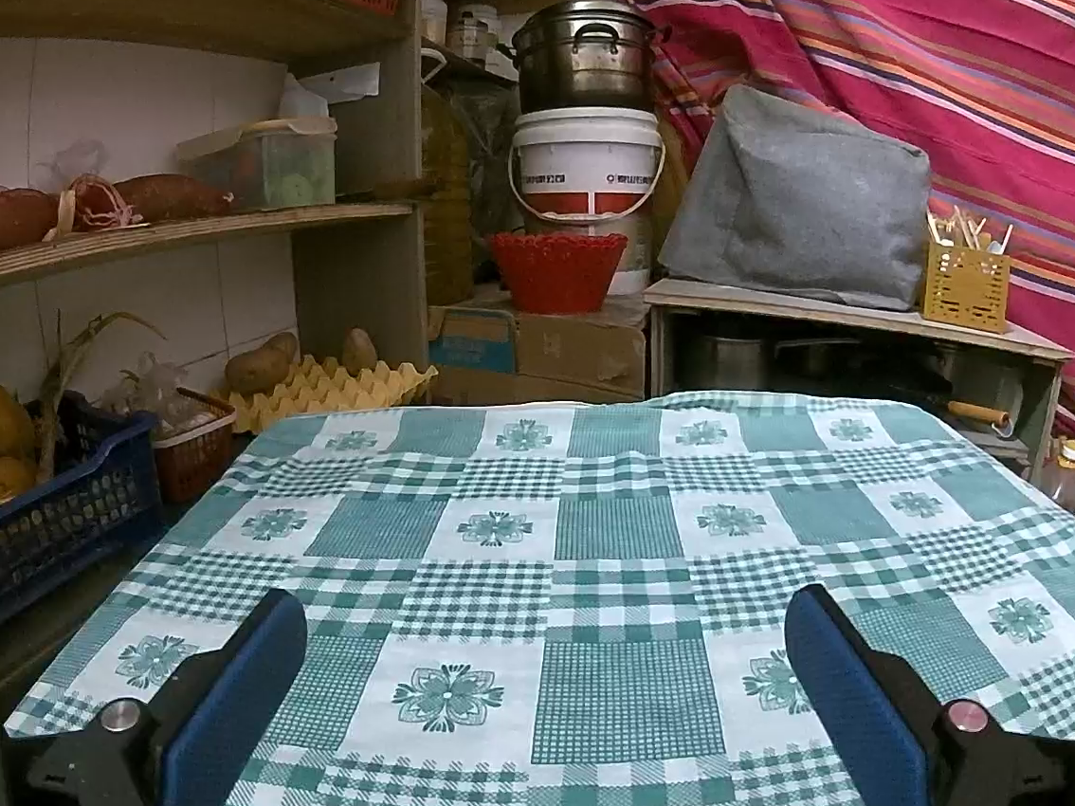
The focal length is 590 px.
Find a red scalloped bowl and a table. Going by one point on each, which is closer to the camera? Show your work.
Red scalloped bowl: pixel (557, 271), depth: about 88.9 cm
Table: pixel (619, 510), depth: about 39.8 cm
Depths: 39.8 < 88.9
Answer: table
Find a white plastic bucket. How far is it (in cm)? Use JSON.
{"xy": [588, 164], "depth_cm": 100.3}
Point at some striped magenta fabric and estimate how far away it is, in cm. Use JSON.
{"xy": [970, 64], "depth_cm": 82.0}
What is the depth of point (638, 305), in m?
0.96
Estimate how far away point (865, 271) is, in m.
0.84
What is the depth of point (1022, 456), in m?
0.77
